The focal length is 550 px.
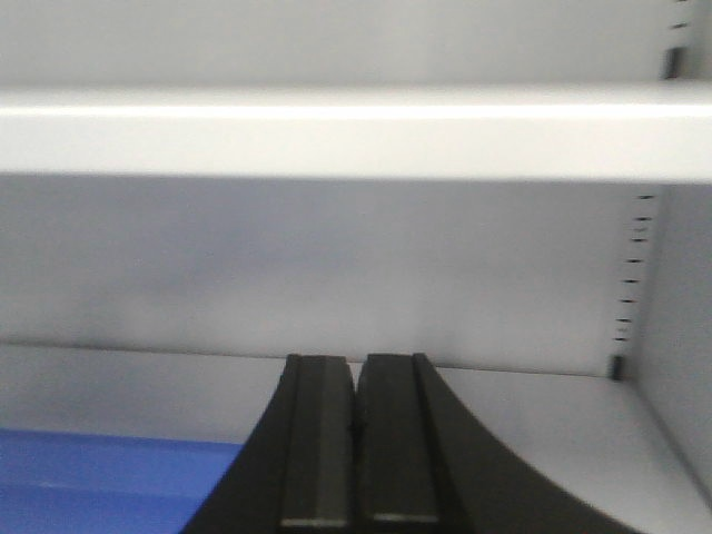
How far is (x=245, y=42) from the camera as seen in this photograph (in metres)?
0.51

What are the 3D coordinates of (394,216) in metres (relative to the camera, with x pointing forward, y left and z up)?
(0.529, -0.037, 0.032)

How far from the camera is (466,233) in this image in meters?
0.53

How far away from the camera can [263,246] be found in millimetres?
557

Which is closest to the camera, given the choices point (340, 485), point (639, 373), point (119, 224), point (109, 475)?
point (340, 485)

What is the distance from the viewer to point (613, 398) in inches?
20.22

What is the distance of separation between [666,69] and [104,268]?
57.1 centimetres

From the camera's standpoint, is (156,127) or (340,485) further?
(156,127)

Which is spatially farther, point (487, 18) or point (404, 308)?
point (404, 308)

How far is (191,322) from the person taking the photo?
1.948 ft

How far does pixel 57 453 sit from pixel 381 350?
300 millimetres

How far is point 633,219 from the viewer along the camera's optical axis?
19.65 inches

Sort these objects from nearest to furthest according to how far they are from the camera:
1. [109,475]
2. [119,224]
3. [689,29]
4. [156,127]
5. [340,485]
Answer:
[340,485], [156,127], [109,475], [689,29], [119,224]

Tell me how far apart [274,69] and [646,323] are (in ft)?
1.37

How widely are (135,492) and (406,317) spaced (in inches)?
11.24

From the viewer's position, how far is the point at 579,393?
52.2cm

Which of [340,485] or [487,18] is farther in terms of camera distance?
[487,18]

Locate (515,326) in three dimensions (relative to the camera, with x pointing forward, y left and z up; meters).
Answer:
(0.549, -0.159, -0.077)

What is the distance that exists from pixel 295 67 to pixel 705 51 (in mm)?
338

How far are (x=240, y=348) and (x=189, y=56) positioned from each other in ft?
0.99

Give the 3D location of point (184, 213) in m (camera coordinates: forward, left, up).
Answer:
(0.556, 0.173, 0.037)

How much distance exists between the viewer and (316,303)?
0.57 meters

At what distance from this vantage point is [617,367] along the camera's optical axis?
0.54m
